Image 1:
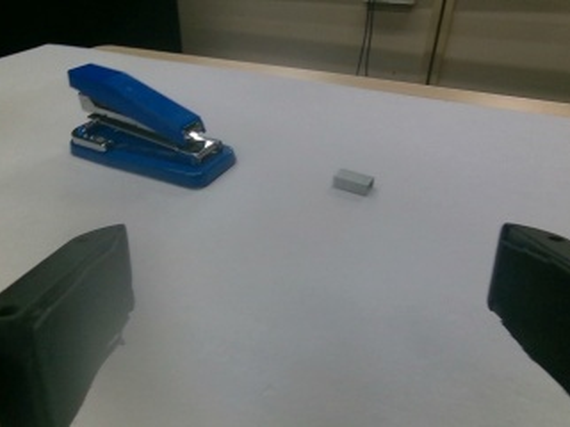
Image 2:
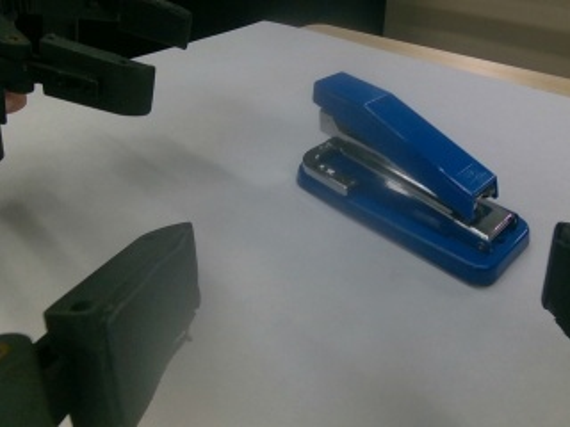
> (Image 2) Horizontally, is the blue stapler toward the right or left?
right
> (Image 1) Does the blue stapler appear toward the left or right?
left
